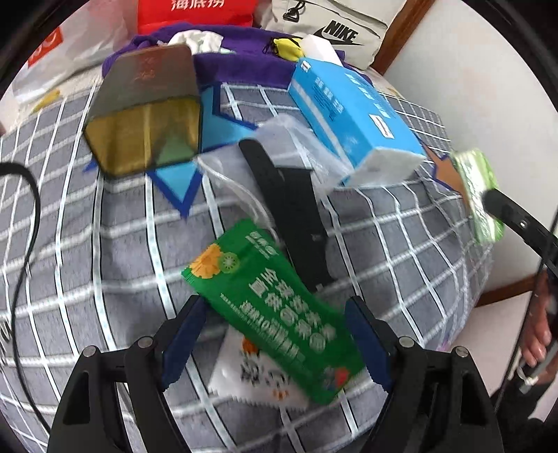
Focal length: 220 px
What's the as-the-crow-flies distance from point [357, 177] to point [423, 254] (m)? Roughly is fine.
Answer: 0.11m
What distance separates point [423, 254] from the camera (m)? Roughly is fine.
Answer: 0.18m
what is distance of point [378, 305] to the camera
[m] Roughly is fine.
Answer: 0.15m
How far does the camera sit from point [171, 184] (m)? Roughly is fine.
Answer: 0.14m
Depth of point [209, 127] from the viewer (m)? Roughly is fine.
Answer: 0.16m
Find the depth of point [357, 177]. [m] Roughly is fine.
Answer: 0.17m
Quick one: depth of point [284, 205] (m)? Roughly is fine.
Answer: 0.15m
